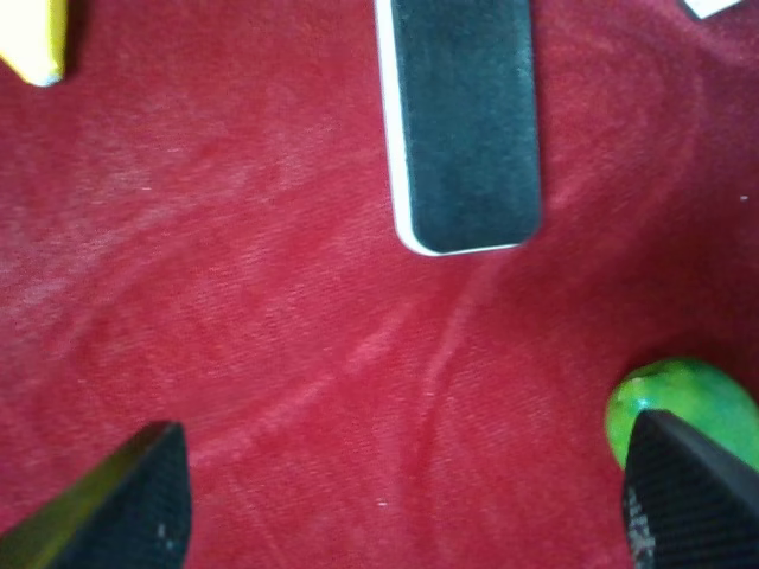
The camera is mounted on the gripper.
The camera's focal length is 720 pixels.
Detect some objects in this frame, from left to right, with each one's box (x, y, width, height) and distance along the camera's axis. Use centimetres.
- yellow plastic object: [0, 0, 68, 87]; 28.2 cm
- black and white smartphone: [375, 0, 166, 256]; 29.2 cm
- green ball: [606, 359, 153, 110]; 31.0 cm

